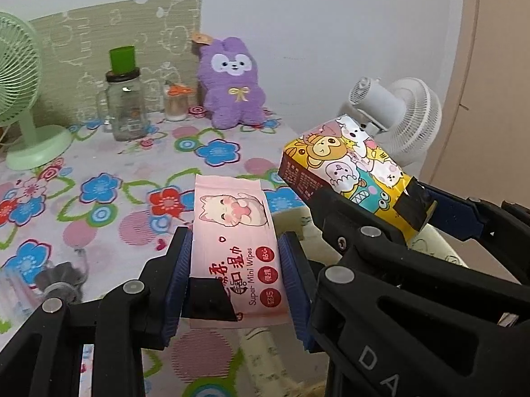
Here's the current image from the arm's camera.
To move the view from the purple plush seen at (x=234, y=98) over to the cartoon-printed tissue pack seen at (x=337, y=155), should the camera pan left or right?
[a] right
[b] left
[a] right
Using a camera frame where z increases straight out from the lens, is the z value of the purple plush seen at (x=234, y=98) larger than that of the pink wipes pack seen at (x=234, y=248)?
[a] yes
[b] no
[a] yes
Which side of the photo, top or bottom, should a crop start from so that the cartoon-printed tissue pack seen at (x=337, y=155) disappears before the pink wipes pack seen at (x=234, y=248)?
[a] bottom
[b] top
[b] top
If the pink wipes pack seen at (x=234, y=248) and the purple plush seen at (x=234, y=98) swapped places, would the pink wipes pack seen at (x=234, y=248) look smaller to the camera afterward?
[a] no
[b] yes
[b] yes
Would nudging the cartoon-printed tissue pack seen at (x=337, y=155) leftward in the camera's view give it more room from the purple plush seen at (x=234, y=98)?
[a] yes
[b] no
[b] no
